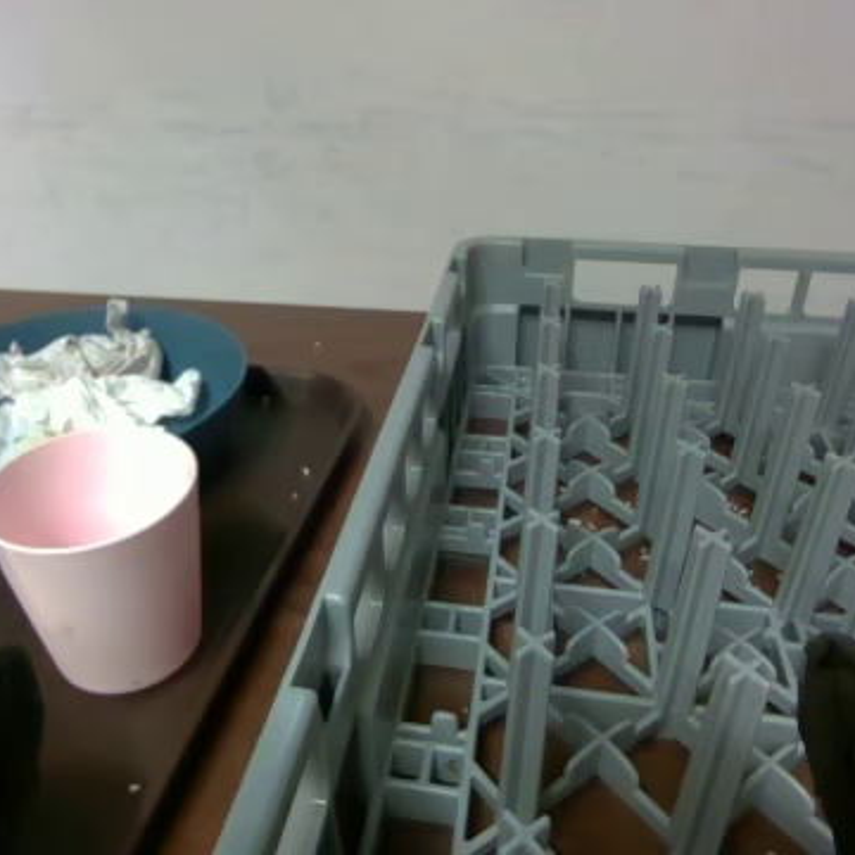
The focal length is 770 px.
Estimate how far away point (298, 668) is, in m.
0.18
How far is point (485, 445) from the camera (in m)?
0.42
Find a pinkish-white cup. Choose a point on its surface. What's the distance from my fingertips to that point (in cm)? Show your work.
Where the fingertips would meet: at (401, 706), depth ≈ 9.5 cm
Pinkish-white cup: at (86, 509), depth ≈ 30.8 cm
Ahead = object depth − fingertip depth = 30.8 − 9.5 = 21.3 cm
Right of the fingertips ≈ -12.7 cm
Down from the fingertips ≈ 0.0 cm
Distance = √(ahead² + right² + down²) = √(21.3² + (-12.7)² + 0.0²) = 24.8 cm
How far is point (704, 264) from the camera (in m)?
0.45
